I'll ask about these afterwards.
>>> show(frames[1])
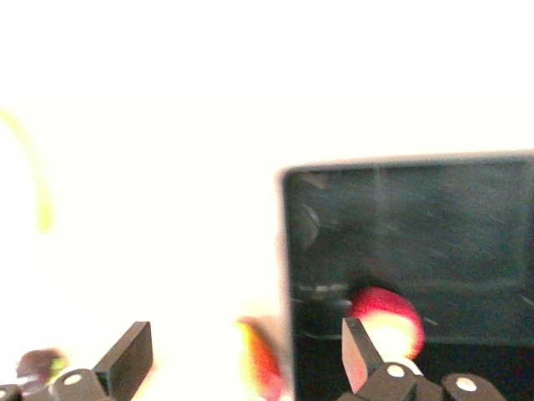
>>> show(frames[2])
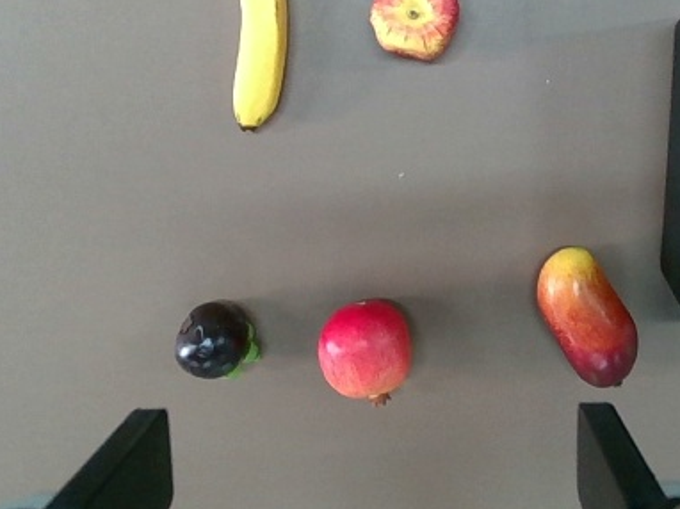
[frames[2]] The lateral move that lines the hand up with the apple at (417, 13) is 6 mm to the right.
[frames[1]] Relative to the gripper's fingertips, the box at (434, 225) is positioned 185 mm to the right, 23 mm up and 181 mm forward.
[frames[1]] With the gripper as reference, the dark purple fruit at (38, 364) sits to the left.
